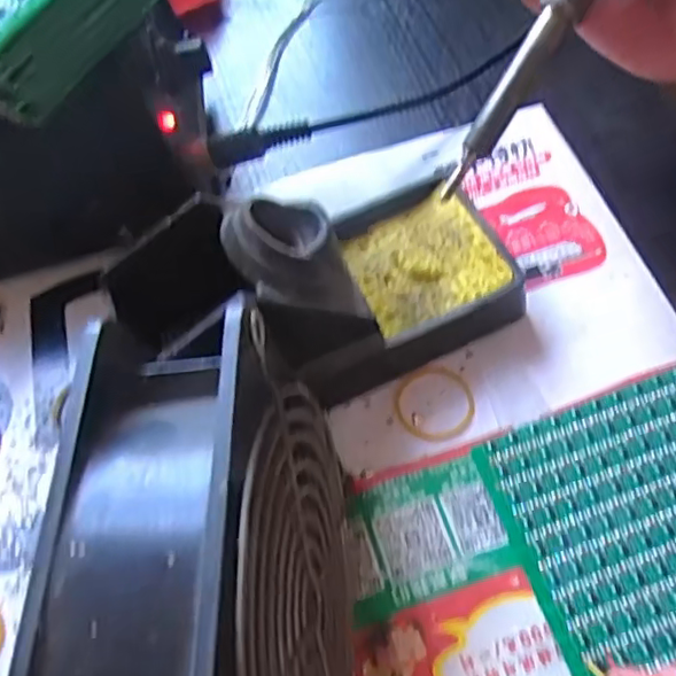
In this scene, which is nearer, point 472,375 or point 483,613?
point 483,613

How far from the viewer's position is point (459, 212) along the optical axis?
0.291 metres

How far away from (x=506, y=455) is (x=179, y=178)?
18.6 centimetres

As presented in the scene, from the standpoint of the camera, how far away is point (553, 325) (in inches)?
11.29

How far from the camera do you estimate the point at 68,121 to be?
0.932ft

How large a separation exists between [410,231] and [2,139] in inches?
6.48

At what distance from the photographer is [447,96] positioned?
355mm

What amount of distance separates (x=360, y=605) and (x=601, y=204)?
0.204 meters

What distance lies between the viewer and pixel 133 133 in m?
0.296

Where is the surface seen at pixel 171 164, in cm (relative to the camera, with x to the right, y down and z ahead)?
(-7.1, -7.6, 31.3)

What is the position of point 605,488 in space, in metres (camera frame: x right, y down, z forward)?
(0.096, 0.053, 0.242)

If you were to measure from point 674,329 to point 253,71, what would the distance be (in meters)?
0.265

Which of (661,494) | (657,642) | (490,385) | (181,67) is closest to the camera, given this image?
(657,642)

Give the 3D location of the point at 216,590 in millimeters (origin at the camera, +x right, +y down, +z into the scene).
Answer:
(-22, 47, 134)

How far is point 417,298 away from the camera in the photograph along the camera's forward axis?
0.934 ft

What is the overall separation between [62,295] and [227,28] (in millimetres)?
203

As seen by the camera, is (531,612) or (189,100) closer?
(531,612)

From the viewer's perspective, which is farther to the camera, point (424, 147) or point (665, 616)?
point (424, 147)

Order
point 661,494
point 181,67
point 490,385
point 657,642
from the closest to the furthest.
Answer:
point 657,642 → point 661,494 → point 490,385 → point 181,67

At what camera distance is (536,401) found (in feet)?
0.890

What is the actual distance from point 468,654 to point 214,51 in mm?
355

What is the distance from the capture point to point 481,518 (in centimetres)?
24.9

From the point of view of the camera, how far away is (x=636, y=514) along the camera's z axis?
0.236 m
